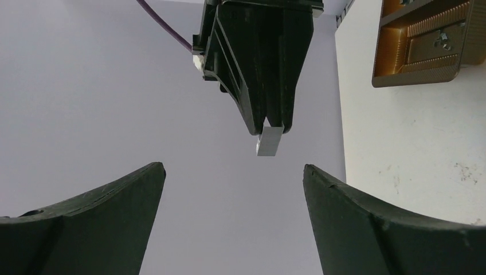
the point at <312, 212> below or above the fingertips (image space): Below.
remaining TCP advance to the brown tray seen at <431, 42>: 12.1 in.
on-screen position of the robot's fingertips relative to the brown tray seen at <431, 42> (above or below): Below.
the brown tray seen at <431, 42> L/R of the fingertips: Right.
